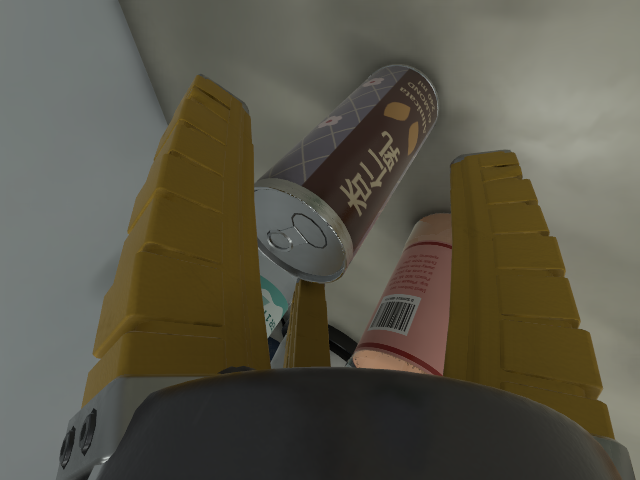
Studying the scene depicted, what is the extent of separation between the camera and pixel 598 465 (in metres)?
0.033

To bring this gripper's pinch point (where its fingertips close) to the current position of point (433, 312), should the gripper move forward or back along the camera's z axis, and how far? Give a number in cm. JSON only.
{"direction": "forward", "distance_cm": 4.6}

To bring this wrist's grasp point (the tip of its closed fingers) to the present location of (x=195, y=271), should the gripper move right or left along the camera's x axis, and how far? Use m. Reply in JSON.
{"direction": "left", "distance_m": 0.029}

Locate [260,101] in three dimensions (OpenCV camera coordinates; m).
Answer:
(-0.049, -0.115, 0.256)

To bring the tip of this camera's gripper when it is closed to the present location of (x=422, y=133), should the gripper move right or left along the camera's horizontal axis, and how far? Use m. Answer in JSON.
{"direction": "right", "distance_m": 0.049}

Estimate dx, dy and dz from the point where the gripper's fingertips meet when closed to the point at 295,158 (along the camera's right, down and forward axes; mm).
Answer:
(-16, -16, -13)

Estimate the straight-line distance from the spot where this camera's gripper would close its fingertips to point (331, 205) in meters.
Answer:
0.025

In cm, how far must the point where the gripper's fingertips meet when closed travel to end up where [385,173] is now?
2.6

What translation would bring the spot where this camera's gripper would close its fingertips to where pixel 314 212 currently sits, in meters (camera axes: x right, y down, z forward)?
(-0.009, 0.006, -0.024)

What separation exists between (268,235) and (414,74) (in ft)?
0.410

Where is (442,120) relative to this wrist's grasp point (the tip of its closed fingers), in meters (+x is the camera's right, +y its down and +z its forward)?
(0.070, -0.059, 0.059)

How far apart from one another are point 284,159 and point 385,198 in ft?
0.158

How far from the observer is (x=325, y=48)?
0.656ft

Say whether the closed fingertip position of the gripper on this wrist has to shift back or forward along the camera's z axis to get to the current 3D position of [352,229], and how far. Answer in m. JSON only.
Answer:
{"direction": "back", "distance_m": 0.019}

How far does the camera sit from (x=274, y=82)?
237mm

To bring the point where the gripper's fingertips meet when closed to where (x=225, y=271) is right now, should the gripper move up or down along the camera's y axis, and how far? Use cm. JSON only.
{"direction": "down", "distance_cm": 2.2}

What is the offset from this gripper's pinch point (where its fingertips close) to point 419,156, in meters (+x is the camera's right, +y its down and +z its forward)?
(0.064, -0.043, 0.084)

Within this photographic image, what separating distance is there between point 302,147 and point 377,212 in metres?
0.042

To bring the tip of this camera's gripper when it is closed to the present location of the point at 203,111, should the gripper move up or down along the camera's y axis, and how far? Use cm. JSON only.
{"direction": "up", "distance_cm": 2.0}

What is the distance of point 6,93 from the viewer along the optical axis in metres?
0.222
